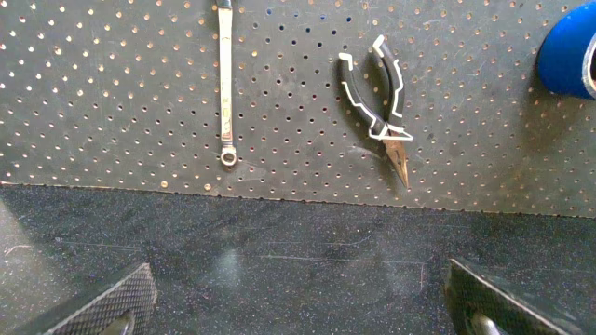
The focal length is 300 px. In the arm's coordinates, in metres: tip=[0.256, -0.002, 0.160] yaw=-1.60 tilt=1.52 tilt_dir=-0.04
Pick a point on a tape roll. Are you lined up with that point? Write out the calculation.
Tape roll: pixel (568, 50)
Spot straight below the gripper: below the image
Offset right in the image ≈ 0.253 m
Offset up in the image ≈ 0.243 m
Image right, in the arm's axes = (cos(yaw), sin(yaw)) = (cos(-1.60), sin(-1.60)) = (-0.029, -1.000)
Image up, in the arm's axes = (-sin(yaw), cos(yaw)) = (1.000, -0.029)
Move = offset right · image right + offset up · image up = 0.253 · (-0.029, -1.000) + 0.243 · (1.000, -0.029) = (0.236, -0.260) m
Goal = tip + move = (0.256, -0.002) + (0.236, -0.260) = (0.492, -0.262) m
Length of the move = √(0.236² + (-0.260)²) = 0.351 m
Lined up (within 0.02 m)? 0.351 ≥ 0.02, so no
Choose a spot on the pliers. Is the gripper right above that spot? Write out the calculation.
Pliers: pixel (386, 130)
Spot straight below the gripper: below the image
Offset right in the image ≈ 0.102 m
Offset up in the image ≈ 0.246 m
Image right, in the arm's axes = (cos(yaw), sin(yaw)) = (cos(-1.60), sin(-1.60)) = (-0.029, -1.000)
Image up, in the arm's axes = (-sin(yaw), cos(yaw)) = (1.000, -0.029)
Move = offset right · image right + offset up · image up = 0.102 · (-0.029, -1.000) + 0.246 · (1.000, -0.029) = (0.243, -0.109) m
Goal = tip + move = (0.256, -0.002) + (0.243, -0.109) = (0.499, -0.111) m
Length of the move = √(0.243² + (-0.109)²) = 0.266 m
Lined up (within 0.02 m)? 0.266 ≥ 0.02, so no
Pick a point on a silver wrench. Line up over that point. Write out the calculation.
Silver wrench: pixel (226, 161)
Spot straight below the gripper: below the image
Offset right in the image ≈ -0.074 m
Offset up in the image ≈ 0.246 m
Image right, in the arm's axes = (cos(yaw), sin(yaw)) = (cos(-1.60), sin(-1.60)) = (-0.029, -1.000)
Image up, in the arm's axes = (-sin(yaw), cos(yaw)) = (1.000, -0.029)
Move = offset right · image right + offset up · image up = -0.074 · (-0.029, -1.000) + 0.246 · (1.000, -0.029) = (0.248, 0.067) m
Goal = tip + move = (0.256, -0.002) + (0.248, 0.067) = (0.504, 0.065) m
Length of the move = √(0.248² + 0.067²) = 0.257 m
Lined up before the move (within 0.02 m)? 0.257 ≥ 0.02, so no
